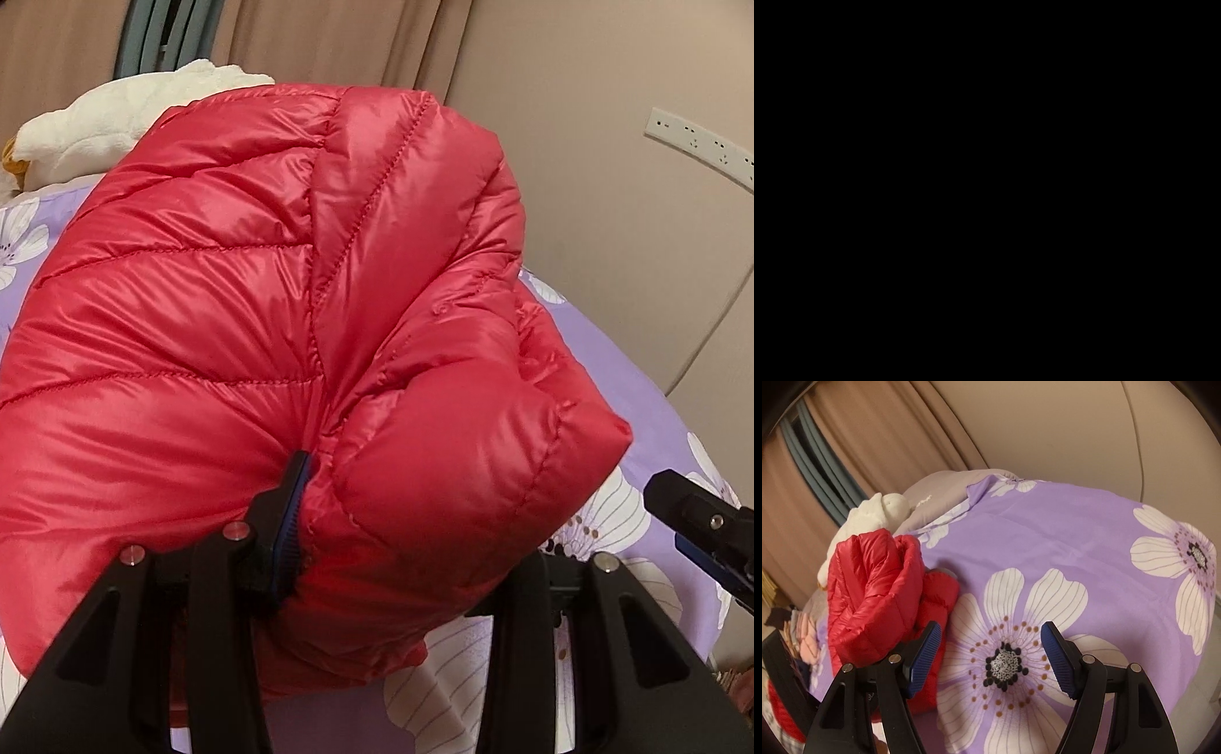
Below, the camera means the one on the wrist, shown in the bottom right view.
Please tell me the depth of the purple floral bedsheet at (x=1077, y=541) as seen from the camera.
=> It's about 21.6 centimetres away.
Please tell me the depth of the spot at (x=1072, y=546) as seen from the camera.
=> It's about 21.6 centimetres away.
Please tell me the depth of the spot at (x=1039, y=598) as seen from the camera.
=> It's about 19.4 centimetres away.
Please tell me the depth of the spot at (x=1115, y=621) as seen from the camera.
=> It's about 13.2 centimetres away.
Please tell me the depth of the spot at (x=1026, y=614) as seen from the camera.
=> It's about 19.0 centimetres away.
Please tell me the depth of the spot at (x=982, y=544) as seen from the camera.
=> It's about 32.1 centimetres away.
